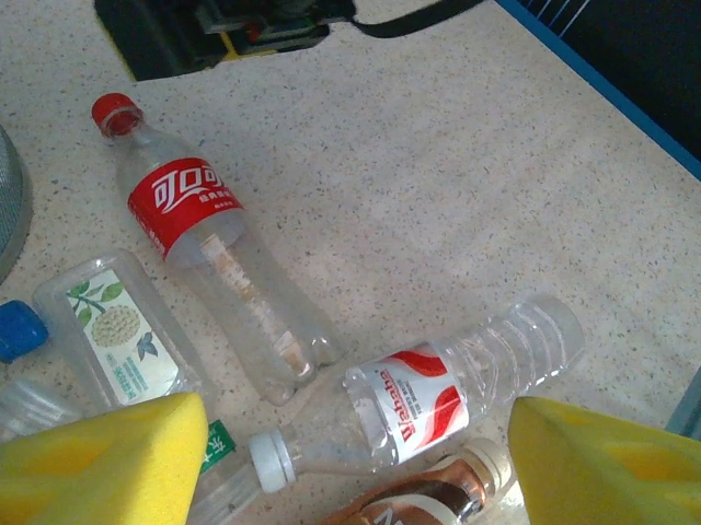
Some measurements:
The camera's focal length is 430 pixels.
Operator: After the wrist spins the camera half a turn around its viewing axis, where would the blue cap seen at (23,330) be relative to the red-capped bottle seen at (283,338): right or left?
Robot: right
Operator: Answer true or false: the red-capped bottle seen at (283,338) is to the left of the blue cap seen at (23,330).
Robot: false
